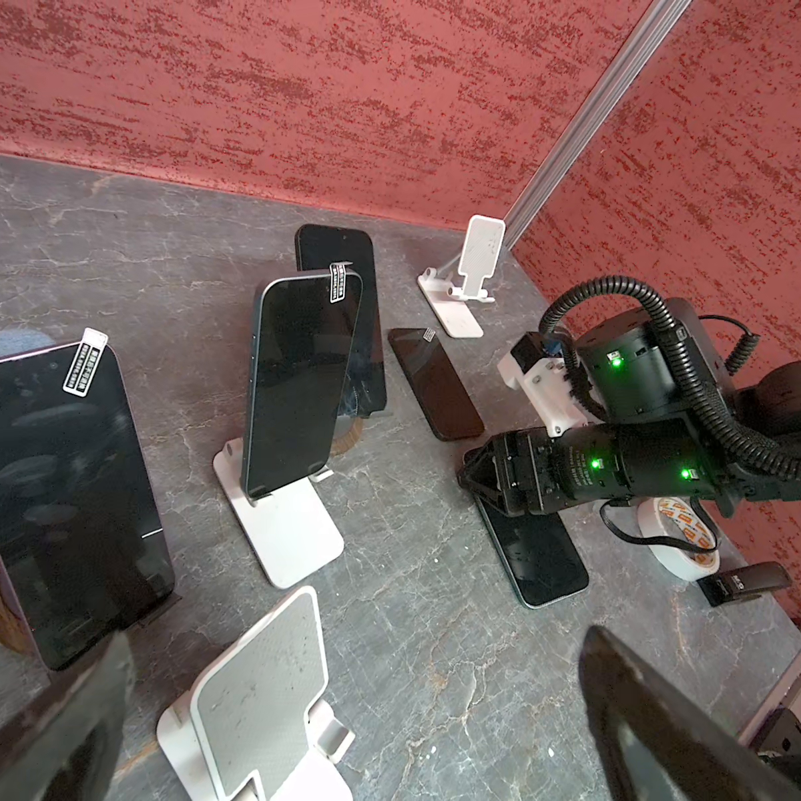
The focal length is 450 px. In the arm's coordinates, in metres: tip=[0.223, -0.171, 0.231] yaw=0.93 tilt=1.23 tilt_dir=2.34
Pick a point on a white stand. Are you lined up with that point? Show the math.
White stand: pixel (288, 524)
Where the gripper would land if lowered straight down: (225, 744)
Offset right in the image ≈ 0.041 m
Offset up in the image ≈ 0.139 m
Image right, in the arm's axes = (cos(yaw), sin(yaw)) = (cos(0.93), sin(0.93)) = (0.598, 0.802)
Image up, in the arm's axes = (-sin(yaw), cos(yaw)) = (-0.802, 0.598)
Move = offset right · image right + offset up · image up = 0.041 · (0.598, 0.802) + 0.139 · (-0.802, 0.598) = (-0.087, 0.116) m
Goal = tip + move = (0.223, -0.171) + (-0.087, 0.116) = (0.136, -0.055) m
Length of the move = √((-0.087)² + 0.116²) = 0.145 m
Lined up (within 0.02 m)? 0.145 ≥ 0.02, so no
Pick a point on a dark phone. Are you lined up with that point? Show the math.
Dark phone: pixel (443, 398)
Where the gripper would land if lowered straight down: (225, 744)
Offset right in the image ≈ 0.208 m
Offset up in the image ≈ 0.318 m
Image right, in the arm's axes = (cos(yaw), sin(yaw)) = (cos(0.93), sin(0.93)) = (0.598, 0.802)
Image up, in the arm's axes = (-sin(yaw), cos(yaw)) = (-0.802, 0.598)
Move = offset right · image right + offset up · image up = 0.208 · (0.598, 0.802) + 0.318 · (-0.802, 0.598) = (-0.131, 0.357) m
Goal = tip + move = (0.223, -0.171) + (-0.131, 0.357) = (0.092, 0.186) m
Length of the move = √((-0.131)² + 0.357²) = 0.380 m
Lined up (within 0.02 m)? 0.380 ≥ 0.02, so no
